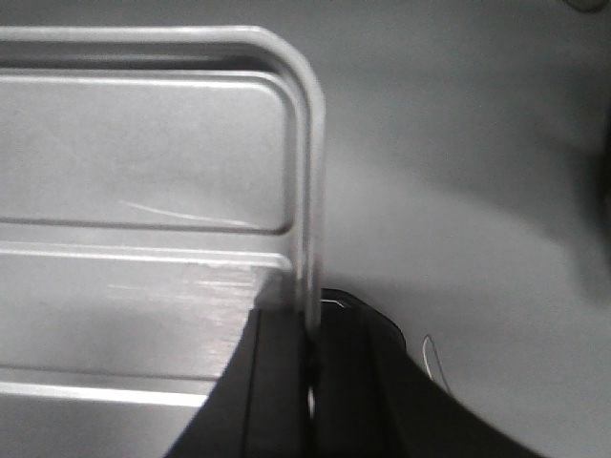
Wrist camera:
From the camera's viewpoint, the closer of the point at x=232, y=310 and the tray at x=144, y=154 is the tray at x=144, y=154.
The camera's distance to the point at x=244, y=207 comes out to 5 in.
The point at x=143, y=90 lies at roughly 5 in from the camera.
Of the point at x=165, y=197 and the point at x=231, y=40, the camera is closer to the point at x=231, y=40.
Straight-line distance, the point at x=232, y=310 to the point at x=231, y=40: 3 in.
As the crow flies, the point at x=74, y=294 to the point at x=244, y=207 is 3 in.
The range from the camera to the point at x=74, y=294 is 6 in.
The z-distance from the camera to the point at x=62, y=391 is 6 in.
